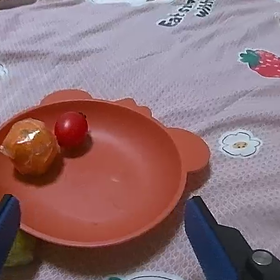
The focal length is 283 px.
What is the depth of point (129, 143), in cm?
22.6
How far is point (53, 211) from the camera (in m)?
0.194
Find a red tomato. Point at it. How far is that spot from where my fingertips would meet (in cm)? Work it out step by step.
Where the fingertips would meet: pixel (103, 206), depth ≈ 12.9 cm
Red tomato: pixel (71, 128), depth ≈ 22.6 cm
Ahead = object depth − fingertip depth = 22.6 − 12.9 = 9.7 cm
Right of the fingertips ≈ -2.6 cm
Down from the fingertips ≈ -3.7 cm
Distance = √(ahead² + right² + down²) = √(9.7² + (-2.6)² + (-3.7)²) = 10.7 cm
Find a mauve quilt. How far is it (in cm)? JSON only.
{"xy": [150, 47], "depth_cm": 31.5}
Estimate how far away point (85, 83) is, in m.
0.283
